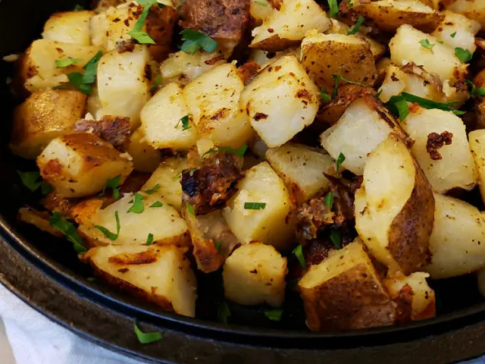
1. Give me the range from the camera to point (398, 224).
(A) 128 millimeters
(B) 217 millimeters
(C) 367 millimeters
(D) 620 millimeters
B
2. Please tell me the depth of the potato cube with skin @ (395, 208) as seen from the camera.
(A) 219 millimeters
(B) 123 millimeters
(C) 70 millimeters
A
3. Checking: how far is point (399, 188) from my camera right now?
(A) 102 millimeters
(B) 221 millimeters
B
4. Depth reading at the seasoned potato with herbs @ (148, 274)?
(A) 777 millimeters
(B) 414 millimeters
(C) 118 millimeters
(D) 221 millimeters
D
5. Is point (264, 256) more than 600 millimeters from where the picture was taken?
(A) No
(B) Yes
A
